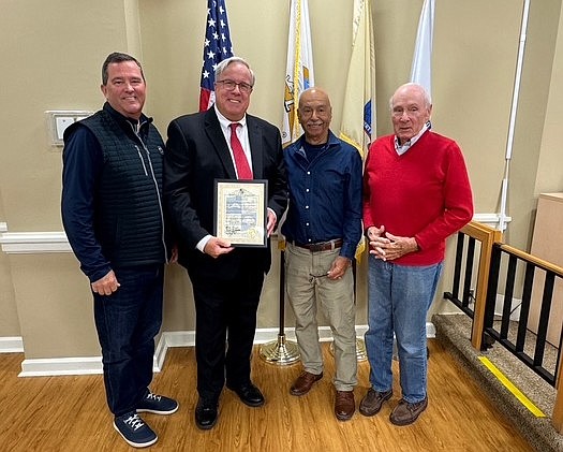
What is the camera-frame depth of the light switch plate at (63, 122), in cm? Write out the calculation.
Edges: (44, 112), (93, 112)
Real size across the line of sight ≈ 24.1 cm
Size in pixels = 93 − 44 = 49 px
Focal length ≈ 430 px
Depth = focal length × real size ÷ size in pixels = 430 × 24.1 ÷ 49 = 211.5 cm
